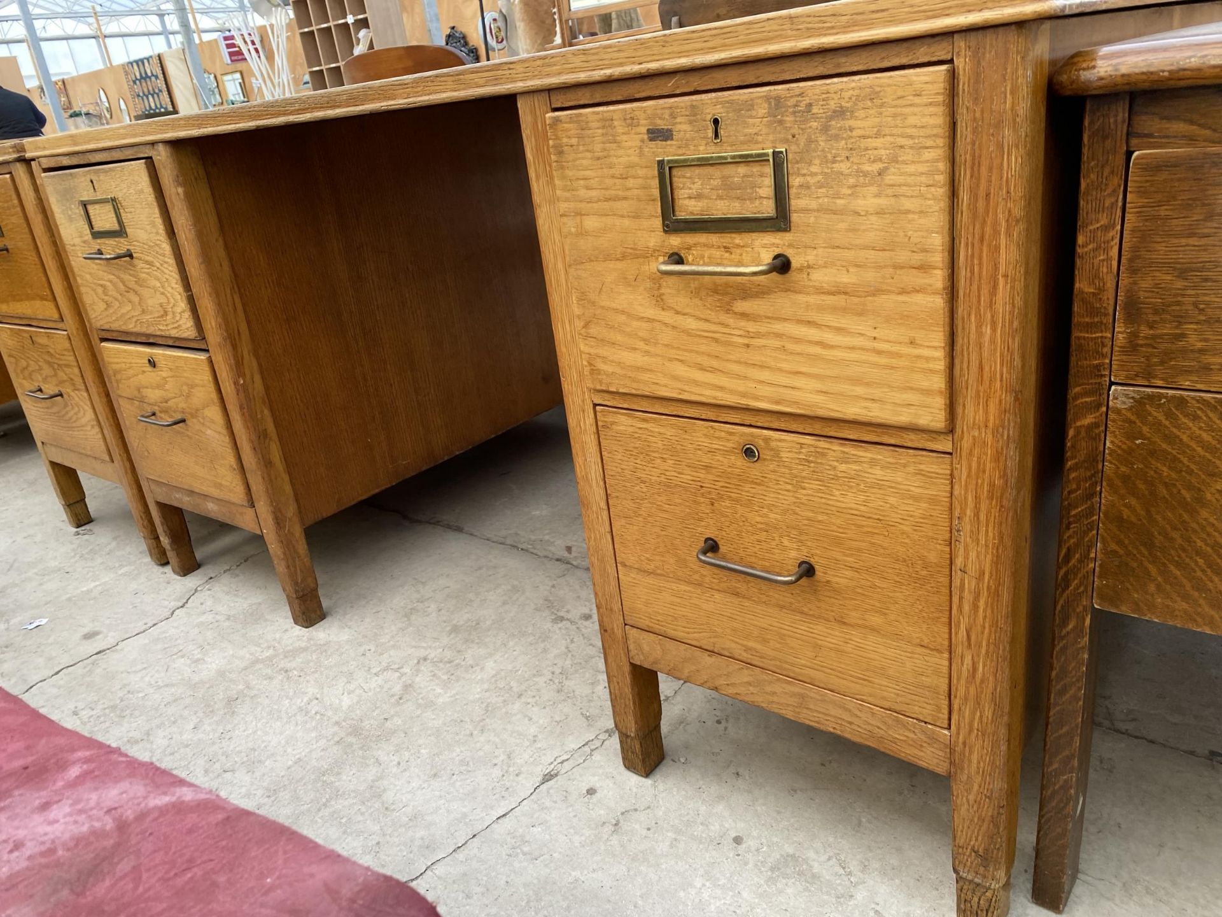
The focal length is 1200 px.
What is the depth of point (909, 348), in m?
0.883
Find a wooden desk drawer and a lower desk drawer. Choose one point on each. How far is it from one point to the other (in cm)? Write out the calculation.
Wooden desk drawer: pixel (830, 246), depth ≈ 89.0 cm
Lower desk drawer: pixel (778, 531), depth ≈ 101.9 cm
Offset in the image plane ≈ 22.1 cm
Depth offset = 101.9 − 89.0 = 12.9 cm
Distance = √(offset in the image plane² + depth offset²) = √(22.1² + 12.9²) = 25.6 cm
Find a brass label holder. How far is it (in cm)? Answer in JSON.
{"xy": [729, 219], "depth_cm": 92.9}
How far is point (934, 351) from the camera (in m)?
0.874
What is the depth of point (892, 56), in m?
0.826
